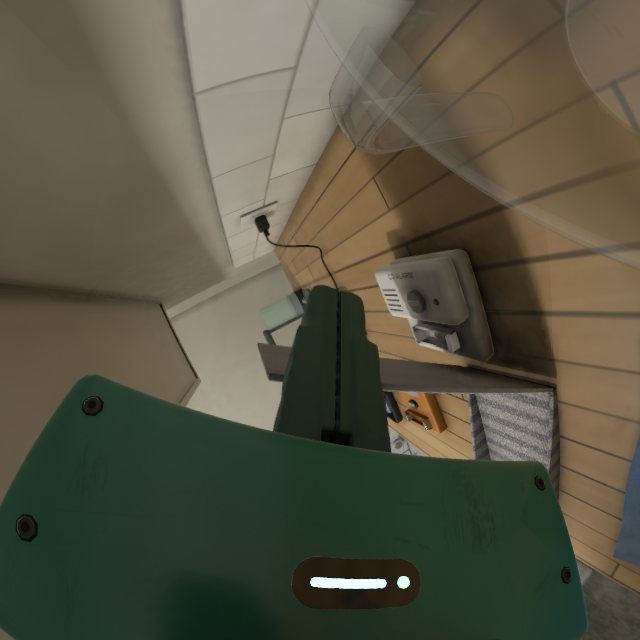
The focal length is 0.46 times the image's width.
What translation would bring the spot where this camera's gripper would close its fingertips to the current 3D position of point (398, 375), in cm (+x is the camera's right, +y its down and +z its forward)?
(4.2, 4.9, 2.9)

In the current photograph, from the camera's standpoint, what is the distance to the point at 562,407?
185mm

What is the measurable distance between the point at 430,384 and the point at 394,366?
6.6 centimetres

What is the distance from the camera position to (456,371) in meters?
0.237

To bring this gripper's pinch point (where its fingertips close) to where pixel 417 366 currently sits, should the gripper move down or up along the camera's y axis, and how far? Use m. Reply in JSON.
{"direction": "down", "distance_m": 0.055}

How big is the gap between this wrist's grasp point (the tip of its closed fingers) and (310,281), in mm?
643

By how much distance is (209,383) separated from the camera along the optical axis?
1672 millimetres

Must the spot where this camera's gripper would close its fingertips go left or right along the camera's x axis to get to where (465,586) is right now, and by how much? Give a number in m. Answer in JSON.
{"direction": "right", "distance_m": 0.017}

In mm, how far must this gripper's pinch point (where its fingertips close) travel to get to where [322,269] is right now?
500

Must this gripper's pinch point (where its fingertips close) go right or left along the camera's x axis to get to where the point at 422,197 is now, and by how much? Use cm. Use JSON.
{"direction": "right", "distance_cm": 8.9}

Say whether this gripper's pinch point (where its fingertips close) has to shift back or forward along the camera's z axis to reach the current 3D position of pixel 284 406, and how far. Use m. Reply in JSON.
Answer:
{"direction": "back", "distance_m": 0.078}

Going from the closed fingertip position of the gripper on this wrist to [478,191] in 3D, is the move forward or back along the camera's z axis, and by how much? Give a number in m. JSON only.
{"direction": "forward", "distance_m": 0.040}

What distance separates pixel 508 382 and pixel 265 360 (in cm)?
18.3

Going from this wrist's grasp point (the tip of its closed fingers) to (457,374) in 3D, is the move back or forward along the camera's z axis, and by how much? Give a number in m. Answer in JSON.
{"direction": "forward", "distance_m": 0.070}

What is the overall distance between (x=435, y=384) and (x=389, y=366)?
0.062 metres

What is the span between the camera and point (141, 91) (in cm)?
13.1

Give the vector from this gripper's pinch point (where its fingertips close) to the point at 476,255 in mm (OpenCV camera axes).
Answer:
(126, -40, 76)

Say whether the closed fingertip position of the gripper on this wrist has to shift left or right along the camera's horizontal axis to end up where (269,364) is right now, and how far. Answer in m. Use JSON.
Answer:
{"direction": "left", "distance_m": 0.032}

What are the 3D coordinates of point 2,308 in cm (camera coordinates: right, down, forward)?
(-36.8, -1.3, 19.8)

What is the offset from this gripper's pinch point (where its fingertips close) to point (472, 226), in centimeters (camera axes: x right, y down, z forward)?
(11.8, -6.1, 6.4)
